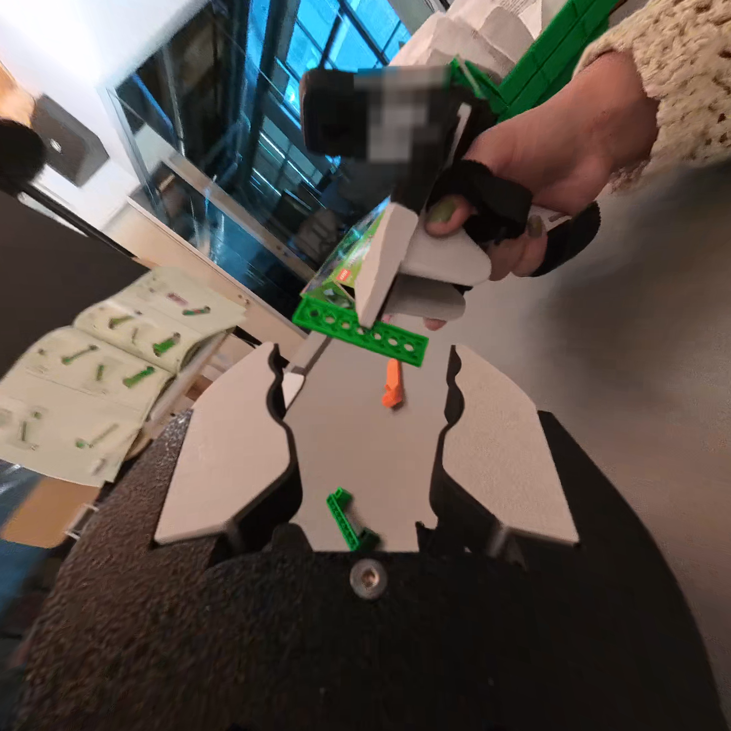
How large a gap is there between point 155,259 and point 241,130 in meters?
2.787

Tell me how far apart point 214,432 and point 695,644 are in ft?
0.326

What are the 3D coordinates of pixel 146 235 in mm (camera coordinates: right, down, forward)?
(-2345, -1389, 3277)

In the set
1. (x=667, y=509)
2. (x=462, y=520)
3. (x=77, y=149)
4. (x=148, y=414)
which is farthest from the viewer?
(x=77, y=149)

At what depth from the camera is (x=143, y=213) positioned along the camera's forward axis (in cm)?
323.2

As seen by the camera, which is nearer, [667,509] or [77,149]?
[667,509]

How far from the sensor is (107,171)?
3.060 m

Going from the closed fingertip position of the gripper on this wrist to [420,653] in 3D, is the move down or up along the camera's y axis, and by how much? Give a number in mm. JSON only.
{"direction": "down", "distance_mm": 49}

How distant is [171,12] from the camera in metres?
2.193

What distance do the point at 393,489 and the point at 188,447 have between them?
176mm

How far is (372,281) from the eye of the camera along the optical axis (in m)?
0.138

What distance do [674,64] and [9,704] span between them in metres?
4.741

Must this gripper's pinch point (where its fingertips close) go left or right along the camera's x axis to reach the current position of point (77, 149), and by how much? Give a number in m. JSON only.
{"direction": "left", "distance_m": 2.567}

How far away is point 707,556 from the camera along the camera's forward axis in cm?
10.0

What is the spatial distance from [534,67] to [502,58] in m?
0.043

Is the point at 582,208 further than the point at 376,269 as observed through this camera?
Yes

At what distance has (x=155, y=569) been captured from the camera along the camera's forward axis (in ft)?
0.177

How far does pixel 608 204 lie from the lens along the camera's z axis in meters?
0.233

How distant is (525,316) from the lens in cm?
22.8

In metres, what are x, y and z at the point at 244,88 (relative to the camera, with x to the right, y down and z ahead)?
(-1.666, -3.818, 4.227)

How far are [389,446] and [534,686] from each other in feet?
0.725

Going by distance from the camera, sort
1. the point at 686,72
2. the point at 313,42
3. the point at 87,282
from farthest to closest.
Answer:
the point at 313,42 > the point at 87,282 > the point at 686,72

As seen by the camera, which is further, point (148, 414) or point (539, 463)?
point (148, 414)

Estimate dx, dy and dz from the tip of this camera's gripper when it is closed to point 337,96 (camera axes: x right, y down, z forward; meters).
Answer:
(-0.017, -0.150, 0.037)

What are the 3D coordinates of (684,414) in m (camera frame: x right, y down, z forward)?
(0.130, 0.020, 0.125)

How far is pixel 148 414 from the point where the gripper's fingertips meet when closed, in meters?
0.448

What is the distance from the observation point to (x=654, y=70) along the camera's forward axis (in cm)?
14.8
